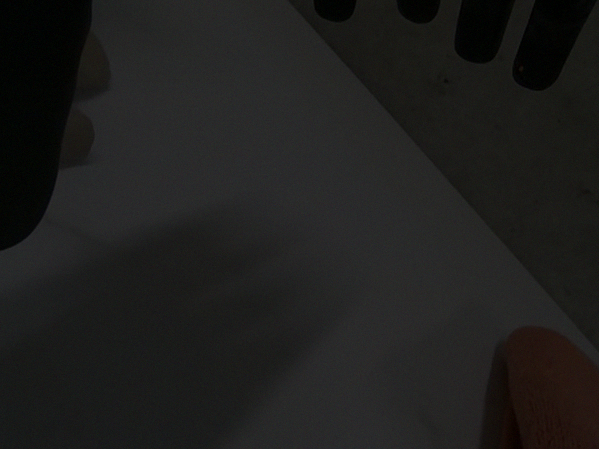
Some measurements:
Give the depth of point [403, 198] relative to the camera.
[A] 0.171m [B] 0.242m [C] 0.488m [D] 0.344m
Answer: C
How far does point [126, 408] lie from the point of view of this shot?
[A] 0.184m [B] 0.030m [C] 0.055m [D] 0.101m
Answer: A
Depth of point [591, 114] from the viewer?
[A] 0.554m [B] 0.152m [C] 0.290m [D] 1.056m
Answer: A
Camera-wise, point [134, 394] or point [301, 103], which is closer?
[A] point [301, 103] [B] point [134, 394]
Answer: B
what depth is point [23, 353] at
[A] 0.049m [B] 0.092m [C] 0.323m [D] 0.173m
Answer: D
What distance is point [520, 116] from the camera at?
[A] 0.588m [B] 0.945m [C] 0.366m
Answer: A
